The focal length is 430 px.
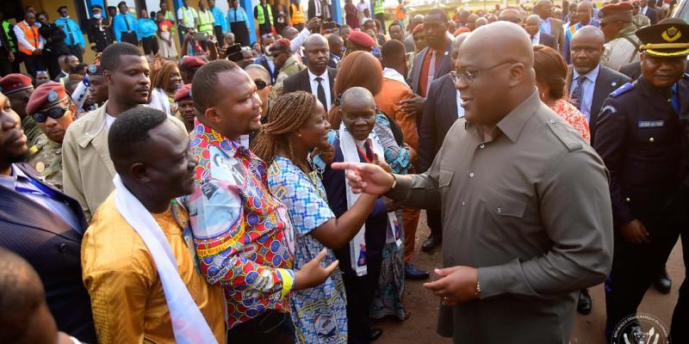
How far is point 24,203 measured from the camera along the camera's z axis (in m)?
1.67

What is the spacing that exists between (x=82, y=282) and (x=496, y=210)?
174 centimetres

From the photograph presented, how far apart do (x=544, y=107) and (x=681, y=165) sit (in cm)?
175

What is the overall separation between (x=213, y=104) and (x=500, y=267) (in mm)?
1497

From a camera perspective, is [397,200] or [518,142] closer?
[518,142]

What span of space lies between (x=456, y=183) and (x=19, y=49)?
12986 millimetres

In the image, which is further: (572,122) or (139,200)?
(572,122)

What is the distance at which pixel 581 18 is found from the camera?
351 inches

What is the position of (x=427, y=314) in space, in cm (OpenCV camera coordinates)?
(74, 127, 386)

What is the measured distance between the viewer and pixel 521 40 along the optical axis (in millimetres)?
1810

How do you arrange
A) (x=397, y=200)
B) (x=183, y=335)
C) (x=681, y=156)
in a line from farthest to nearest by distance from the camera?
1. (x=681, y=156)
2. (x=397, y=200)
3. (x=183, y=335)

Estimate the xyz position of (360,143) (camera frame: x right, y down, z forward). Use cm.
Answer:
(12, -22, 328)

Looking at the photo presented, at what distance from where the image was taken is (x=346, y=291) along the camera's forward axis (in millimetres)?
3203

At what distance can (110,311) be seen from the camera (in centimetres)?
154

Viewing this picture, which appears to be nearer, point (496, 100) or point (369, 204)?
point (496, 100)

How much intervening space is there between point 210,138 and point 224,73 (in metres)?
0.32

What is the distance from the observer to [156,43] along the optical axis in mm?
14031

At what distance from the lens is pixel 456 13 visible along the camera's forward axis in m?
20.0

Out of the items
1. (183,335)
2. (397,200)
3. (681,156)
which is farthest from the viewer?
(681,156)

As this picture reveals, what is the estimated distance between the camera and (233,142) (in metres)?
2.13

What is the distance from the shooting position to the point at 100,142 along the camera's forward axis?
2.76 metres

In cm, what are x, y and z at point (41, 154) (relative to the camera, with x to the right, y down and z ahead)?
(-226, -13, 323)

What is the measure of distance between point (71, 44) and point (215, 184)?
1287 centimetres
